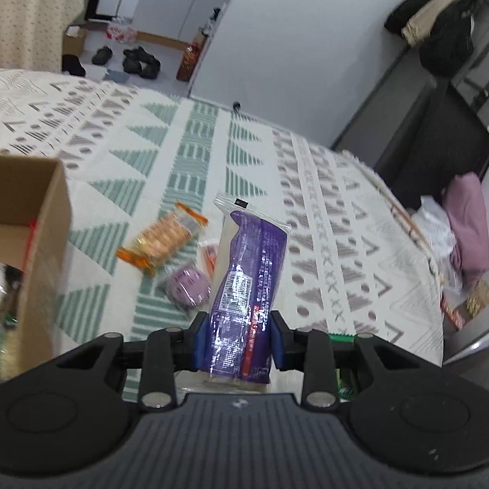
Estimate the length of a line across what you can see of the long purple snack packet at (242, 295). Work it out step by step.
Physical size ≈ 2.9 cm
Opposite edges: (217, 292), (273, 299)
Size in the image = √((273 - 217)² + (299 - 292)²) = 56 px
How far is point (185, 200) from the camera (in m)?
0.361
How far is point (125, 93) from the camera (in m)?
0.473
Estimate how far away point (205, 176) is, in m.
0.405
